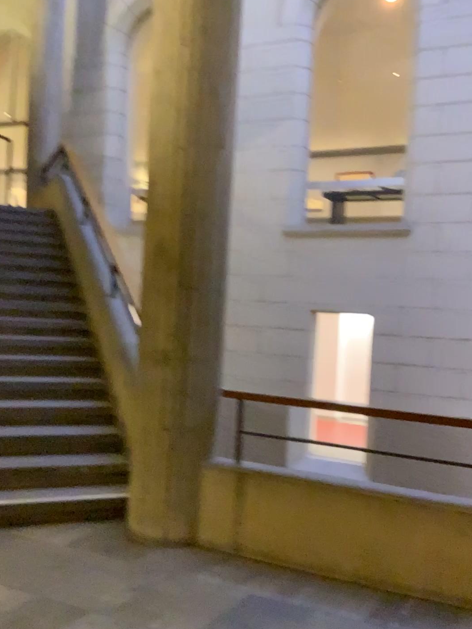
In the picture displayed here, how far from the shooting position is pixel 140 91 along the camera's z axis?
14.2 ft

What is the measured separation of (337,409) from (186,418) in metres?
0.91

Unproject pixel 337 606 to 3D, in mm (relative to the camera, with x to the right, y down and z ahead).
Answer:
(489, 1406, 3427)

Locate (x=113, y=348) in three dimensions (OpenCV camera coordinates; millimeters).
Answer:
(-786, 220, 4580)

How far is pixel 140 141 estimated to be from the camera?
4.33m

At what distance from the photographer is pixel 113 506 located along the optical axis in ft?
15.4

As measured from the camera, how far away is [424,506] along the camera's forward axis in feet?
12.0

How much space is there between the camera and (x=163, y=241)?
420 cm

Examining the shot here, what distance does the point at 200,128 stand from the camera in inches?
169

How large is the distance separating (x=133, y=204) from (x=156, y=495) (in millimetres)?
1762

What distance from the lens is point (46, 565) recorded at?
372 centimetres

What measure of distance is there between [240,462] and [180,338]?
0.81 meters

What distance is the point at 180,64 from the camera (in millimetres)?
4211

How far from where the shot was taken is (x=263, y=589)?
3592mm

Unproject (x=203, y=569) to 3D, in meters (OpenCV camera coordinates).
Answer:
(-0.17, 1.37, 3.83)
